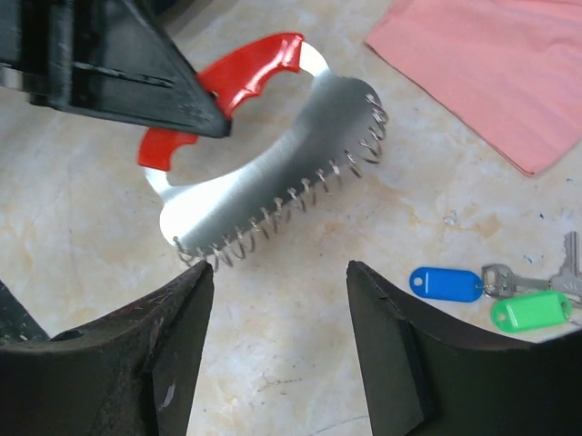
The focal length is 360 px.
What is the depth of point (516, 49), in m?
0.28
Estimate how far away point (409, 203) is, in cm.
26.9
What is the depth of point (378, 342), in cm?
10.5
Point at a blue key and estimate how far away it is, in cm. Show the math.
Pixel: (437, 283)
Opposite edges: (409, 281), (481, 287)
Size in pixels = √((481 − 409)² + (287 − 281)²) = 72 px
True size ≈ 4.8 cm
Depth = focal length × true size ÷ size in pixels = 360 × 4.8 ÷ 72 = 24.0 cm
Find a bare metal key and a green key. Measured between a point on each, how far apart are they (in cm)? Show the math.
Bare metal key: pixel (566, 282), depth ≈ 23.7 cm
Green key: pixel (548, 308), depth ≈ 23.1 cm
Gap across the image ≈ 2.4 cm
Depth gap = 23.7 − 23.1 = 0.6 cm
Total distance = √(gap across the image² + depth gap²) = √(2.4² + 0.6²) = 2.5 cm
